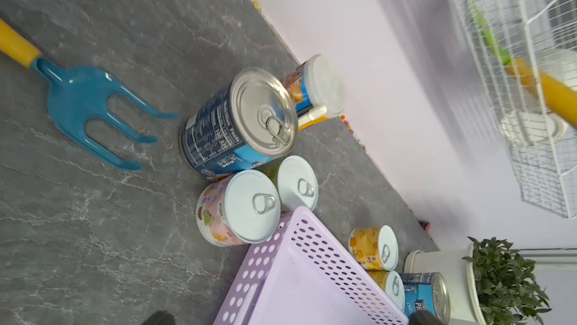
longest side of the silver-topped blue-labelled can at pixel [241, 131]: 13 cm.
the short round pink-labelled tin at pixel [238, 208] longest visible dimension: 10 cm.
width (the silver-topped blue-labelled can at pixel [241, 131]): 8 cm.
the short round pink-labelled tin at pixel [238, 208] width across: 7 cm.
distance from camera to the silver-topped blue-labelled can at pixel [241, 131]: 24 cm.
